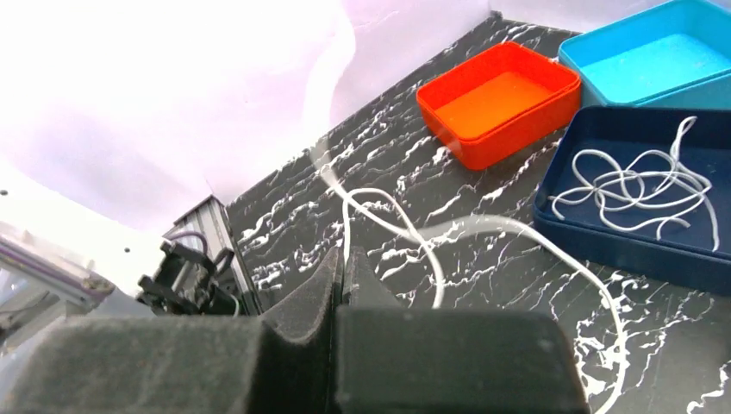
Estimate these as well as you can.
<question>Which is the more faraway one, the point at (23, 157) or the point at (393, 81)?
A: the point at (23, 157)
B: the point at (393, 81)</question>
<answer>B</answer>
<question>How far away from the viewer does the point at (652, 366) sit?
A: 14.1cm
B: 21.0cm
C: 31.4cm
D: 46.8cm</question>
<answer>C</answer>
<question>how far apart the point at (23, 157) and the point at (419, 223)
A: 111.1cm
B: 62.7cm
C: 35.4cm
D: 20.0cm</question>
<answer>B</answer>
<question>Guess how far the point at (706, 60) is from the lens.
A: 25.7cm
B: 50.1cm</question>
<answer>B</answer>
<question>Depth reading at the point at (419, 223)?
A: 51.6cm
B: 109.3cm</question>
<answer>A</answer>
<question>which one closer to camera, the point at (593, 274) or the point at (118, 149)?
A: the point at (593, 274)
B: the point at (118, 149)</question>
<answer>A</answer>
